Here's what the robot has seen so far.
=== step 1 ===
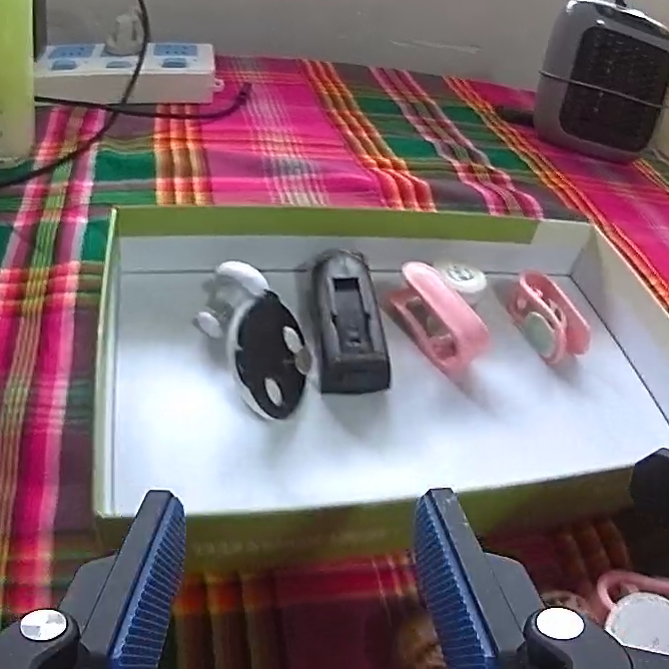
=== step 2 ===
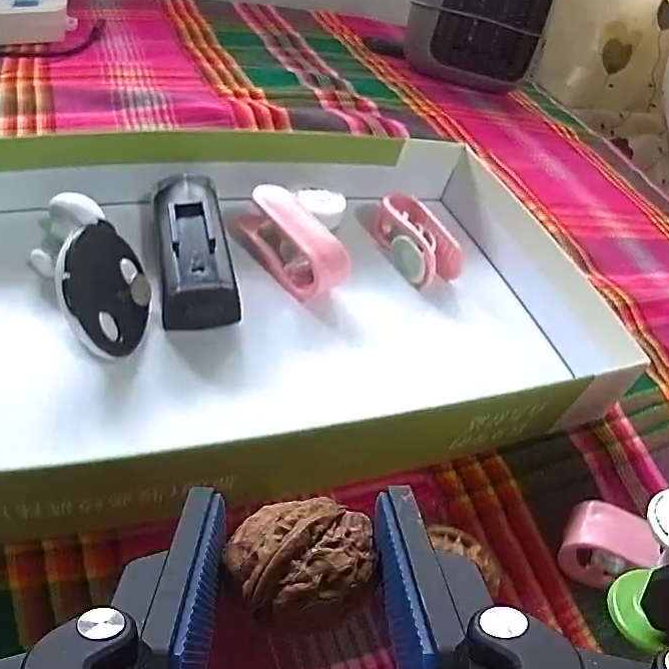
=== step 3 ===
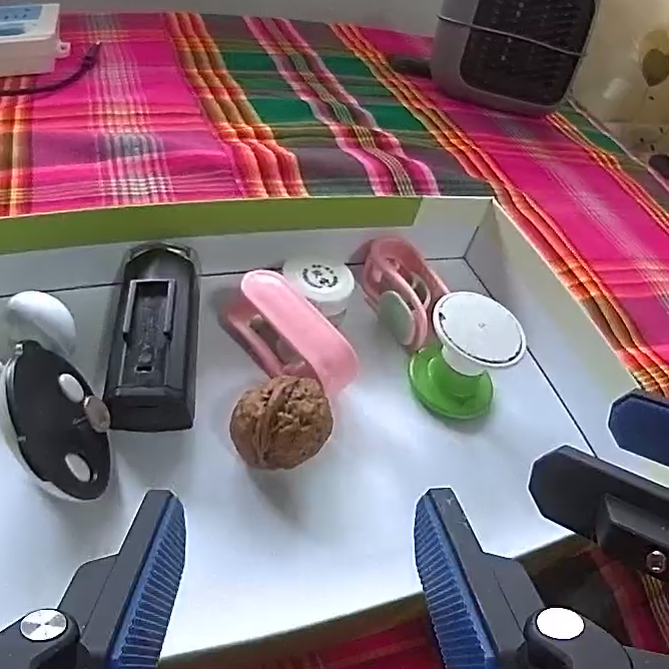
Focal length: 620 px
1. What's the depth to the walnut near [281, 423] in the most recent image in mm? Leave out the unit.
170
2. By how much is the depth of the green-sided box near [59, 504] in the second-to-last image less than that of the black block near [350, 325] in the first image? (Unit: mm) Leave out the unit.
96
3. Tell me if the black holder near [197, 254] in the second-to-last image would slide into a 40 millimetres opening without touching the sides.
Yes.
